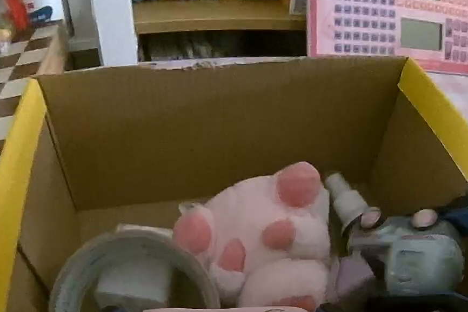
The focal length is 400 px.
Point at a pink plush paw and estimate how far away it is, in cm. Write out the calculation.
Location: (299, 184)
Opposite edges: (278, 192), (320, 178)
Size in the image = √((320 − 278)² + (192 − 178)²) = 44 px
True size ≈ 2.3 cm
Distance from the camera = focal length × true size / size in the image = 400 × 2.3 / 44 = 20.9 cm
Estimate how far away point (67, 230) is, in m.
0.25
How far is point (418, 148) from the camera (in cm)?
23.2
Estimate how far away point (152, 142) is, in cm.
25.1
